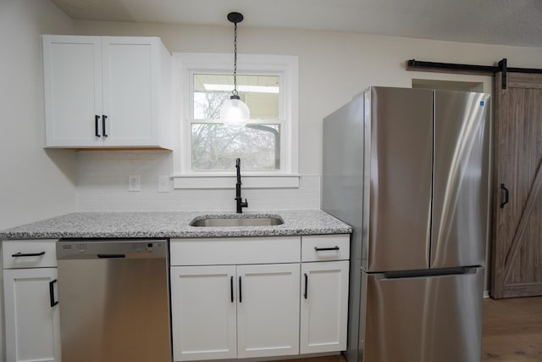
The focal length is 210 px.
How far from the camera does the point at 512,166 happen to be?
2.13m

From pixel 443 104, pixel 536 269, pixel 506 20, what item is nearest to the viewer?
pixel 443 104

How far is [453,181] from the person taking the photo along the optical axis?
4.07ft

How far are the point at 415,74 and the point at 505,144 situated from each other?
113 centimetres

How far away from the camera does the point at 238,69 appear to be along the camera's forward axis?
193 centimetres

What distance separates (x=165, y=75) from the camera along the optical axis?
5.65 feet

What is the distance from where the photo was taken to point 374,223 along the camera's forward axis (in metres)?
1.21

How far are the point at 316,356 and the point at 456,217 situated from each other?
1323 mm

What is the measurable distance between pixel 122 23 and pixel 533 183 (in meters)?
4.14

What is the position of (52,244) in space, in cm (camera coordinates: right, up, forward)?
(-132, -38, 129)

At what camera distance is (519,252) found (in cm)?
215

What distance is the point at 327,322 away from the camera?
4.74 feet

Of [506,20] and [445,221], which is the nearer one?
[445,221]

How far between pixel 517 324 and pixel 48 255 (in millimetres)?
3591

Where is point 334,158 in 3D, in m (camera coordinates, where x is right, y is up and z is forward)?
(0.50, 0.17, 1.70)

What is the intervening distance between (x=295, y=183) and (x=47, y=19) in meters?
2.27

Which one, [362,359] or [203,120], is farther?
[203,120]

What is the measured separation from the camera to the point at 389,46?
2041 mm

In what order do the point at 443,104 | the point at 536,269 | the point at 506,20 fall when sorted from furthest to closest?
the point at 536,269 > the point at 506,20 > the point at 443,104

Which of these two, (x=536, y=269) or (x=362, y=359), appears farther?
(x=536, y=269)

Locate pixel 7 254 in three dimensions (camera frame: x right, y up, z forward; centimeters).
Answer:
(-156, -44, 127)

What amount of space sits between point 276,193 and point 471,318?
1.53 metres

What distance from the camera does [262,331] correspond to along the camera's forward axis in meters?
1.40
